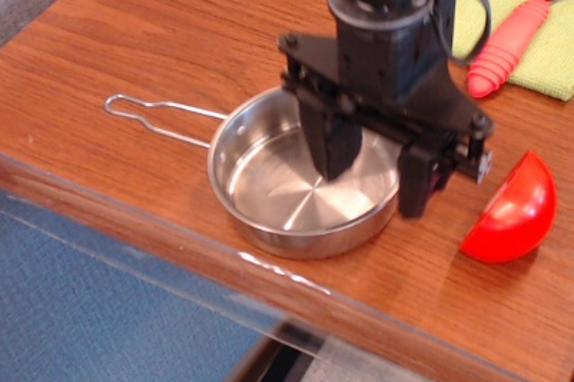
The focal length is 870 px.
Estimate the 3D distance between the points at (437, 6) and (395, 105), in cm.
4.2
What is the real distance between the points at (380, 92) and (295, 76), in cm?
5.5
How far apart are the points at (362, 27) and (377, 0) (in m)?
0.011
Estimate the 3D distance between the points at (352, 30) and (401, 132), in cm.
5.5
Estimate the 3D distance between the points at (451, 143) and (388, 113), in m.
0.031
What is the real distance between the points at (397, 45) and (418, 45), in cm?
1.7
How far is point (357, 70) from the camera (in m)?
0.347
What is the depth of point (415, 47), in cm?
33.9
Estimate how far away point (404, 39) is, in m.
0.327
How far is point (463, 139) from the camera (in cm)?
35.9
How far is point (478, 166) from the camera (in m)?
0.349
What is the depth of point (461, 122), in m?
0.341
